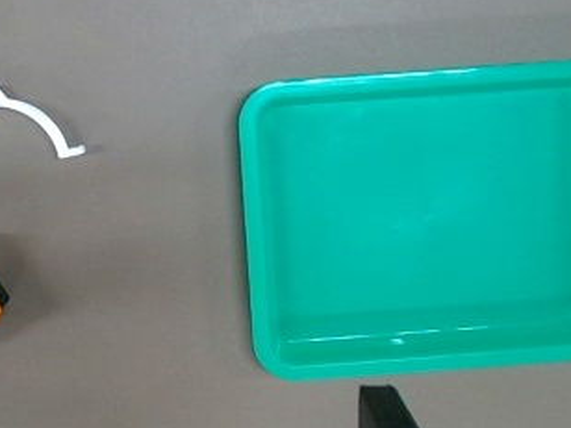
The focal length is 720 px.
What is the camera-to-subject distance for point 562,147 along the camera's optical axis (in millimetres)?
669

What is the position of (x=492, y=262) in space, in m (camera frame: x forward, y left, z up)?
(0.684, -0.184, -0.041)

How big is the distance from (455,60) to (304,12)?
0.139 metres

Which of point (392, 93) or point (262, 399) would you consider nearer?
point (392, 93)

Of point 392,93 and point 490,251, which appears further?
point 490,251

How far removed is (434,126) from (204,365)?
30.0cm

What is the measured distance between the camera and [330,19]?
620 mm

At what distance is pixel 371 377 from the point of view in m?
0.694

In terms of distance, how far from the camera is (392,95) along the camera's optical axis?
25.18 inches

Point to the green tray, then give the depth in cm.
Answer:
[251, 230], 62.3 cm

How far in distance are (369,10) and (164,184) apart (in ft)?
0.774

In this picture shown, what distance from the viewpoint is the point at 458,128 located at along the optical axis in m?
0.655

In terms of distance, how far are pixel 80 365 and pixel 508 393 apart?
39.7 centimetres

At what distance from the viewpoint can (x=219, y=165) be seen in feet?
2.083

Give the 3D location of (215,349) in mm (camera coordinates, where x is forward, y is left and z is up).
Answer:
(671, 65, -123)

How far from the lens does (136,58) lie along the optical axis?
606 millimetres

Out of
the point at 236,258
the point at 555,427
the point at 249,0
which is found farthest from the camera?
the point at 555,427

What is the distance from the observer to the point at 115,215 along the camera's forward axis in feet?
2.076
